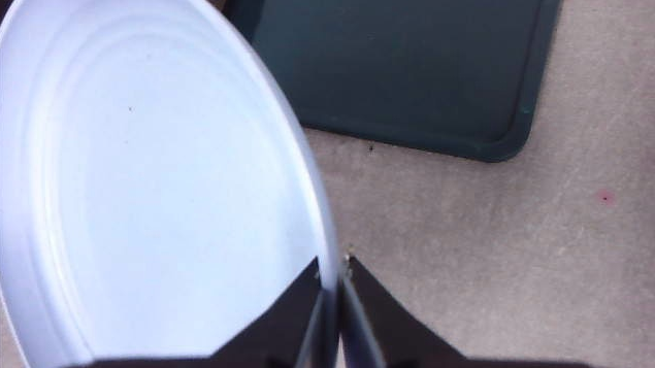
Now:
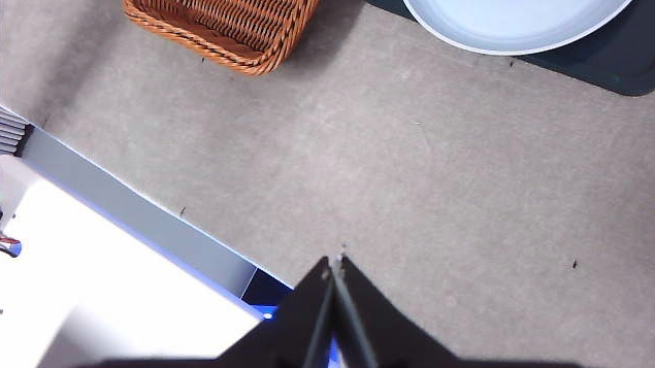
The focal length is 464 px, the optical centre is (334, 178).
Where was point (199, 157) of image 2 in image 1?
hidden
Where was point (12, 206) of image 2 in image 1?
out of view
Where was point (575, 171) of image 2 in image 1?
[459, 254]
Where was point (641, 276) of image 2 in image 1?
hidden
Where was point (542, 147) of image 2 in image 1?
[420, 234]
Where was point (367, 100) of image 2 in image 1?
hidden
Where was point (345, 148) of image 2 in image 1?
hidden
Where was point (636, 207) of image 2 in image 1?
[531, 284]
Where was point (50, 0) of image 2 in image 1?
out of view
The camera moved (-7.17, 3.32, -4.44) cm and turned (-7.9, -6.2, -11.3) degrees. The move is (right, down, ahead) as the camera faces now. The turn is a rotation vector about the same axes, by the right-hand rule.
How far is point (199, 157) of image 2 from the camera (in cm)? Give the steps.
Match in image 1: hidden, so can't triangulate
Depth by eye ≈ 46.2 cm
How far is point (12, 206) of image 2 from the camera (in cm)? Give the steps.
Match in image 1: out of view, so can't triangulate
Depth by eye ≈ 52.2 cm
